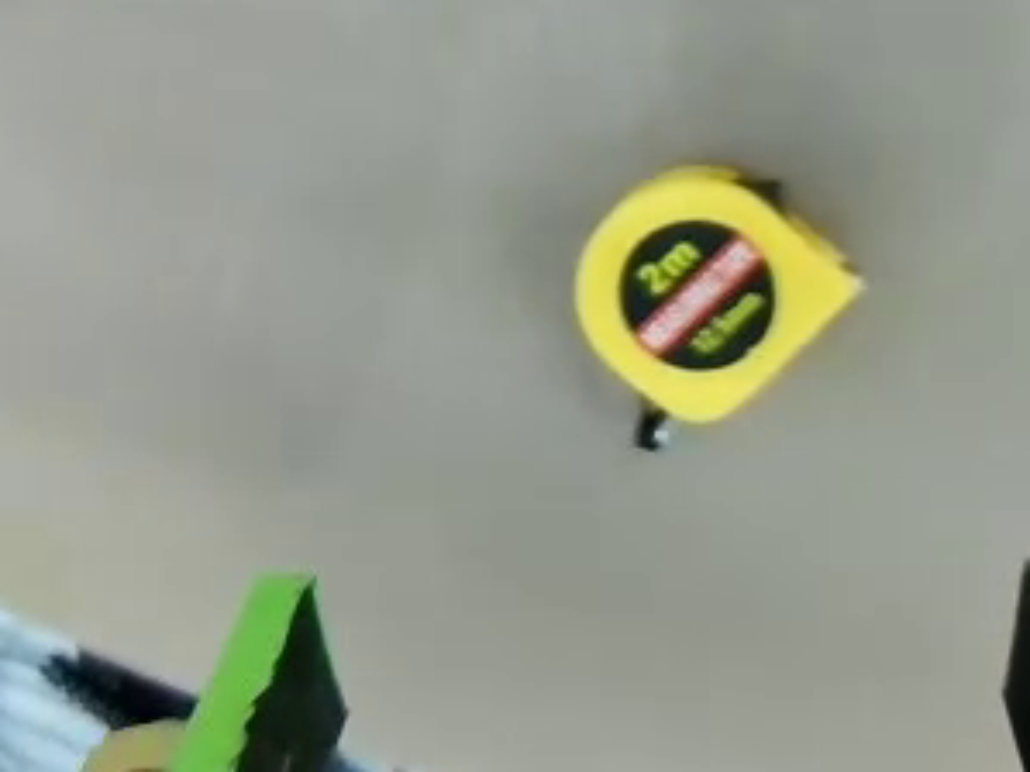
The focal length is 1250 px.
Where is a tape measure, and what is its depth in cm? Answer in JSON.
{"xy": [704, 284], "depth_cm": 30.5}
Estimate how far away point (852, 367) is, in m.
0.33
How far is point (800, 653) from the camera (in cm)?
35.8
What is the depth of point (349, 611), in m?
0.37
